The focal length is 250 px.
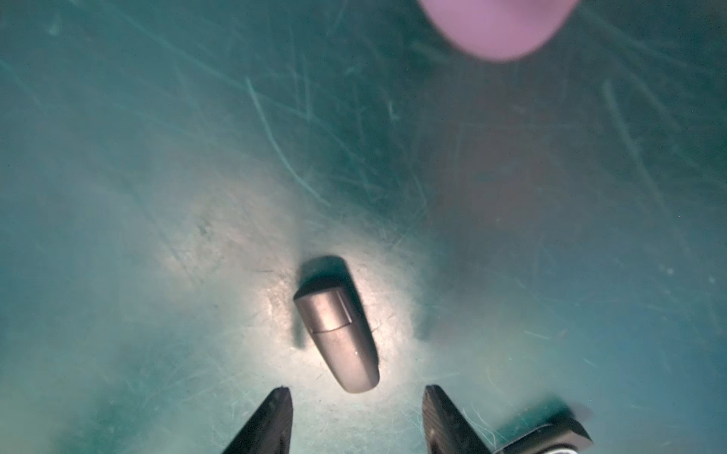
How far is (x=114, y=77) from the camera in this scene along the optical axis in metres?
0.064

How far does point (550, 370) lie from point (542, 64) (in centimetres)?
11.7

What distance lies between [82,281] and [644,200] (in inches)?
7.58

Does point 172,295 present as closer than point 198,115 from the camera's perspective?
No

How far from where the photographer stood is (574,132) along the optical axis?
70 mm

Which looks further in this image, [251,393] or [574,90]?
[251,393]

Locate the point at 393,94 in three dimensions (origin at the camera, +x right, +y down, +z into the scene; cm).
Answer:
(0.8, -3.4, 6.6)

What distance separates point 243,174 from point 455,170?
2.46 inches

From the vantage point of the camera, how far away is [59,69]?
0.064 metres

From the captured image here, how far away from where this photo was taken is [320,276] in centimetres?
9.2

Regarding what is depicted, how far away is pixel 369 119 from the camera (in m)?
0.069

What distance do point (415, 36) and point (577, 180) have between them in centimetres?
6.1

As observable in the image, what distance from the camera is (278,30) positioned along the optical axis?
6.0 centimetres

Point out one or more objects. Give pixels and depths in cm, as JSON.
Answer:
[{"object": "dark grey flash drive", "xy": [337, 338], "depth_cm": 9.2}, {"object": "green mat", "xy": [158, 157], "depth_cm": 7.3}]

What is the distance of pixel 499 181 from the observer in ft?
0.248

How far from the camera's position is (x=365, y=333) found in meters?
0.098

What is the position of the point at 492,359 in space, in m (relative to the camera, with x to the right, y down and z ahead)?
(0.057, 0.051, 0.111)
